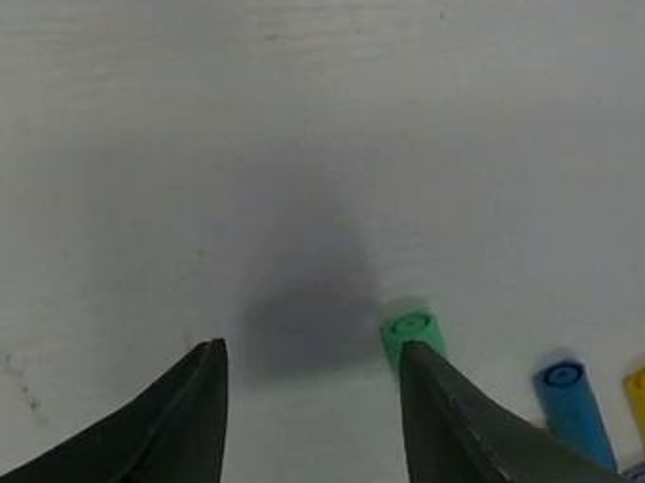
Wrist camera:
What's the depth to the spot at [566, 211] in centimeters? Leave out the unit. 17.4
Camera distance of the spot at [505, 385] in centimeters? Leave out the unit. 18.4
Which lies at the greater depth: the spot at [150, 417] or the spot at [623, 52]? spot at [623, 52]
